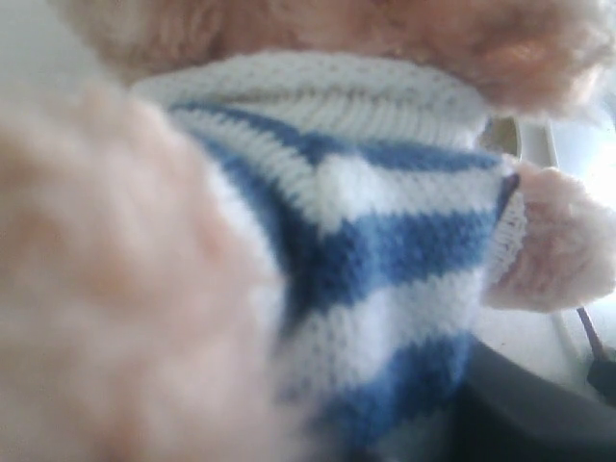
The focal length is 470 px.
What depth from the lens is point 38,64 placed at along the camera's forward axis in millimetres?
249

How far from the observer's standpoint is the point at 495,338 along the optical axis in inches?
13.33

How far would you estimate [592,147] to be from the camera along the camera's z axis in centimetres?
53.7

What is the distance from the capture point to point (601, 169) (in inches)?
20.71

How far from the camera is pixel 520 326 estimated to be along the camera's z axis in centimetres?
35.6

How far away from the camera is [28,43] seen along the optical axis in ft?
0.819

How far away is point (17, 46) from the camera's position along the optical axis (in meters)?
0.246

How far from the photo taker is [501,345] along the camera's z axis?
0.339 metres

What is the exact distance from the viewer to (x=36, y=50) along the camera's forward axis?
0.822 ft
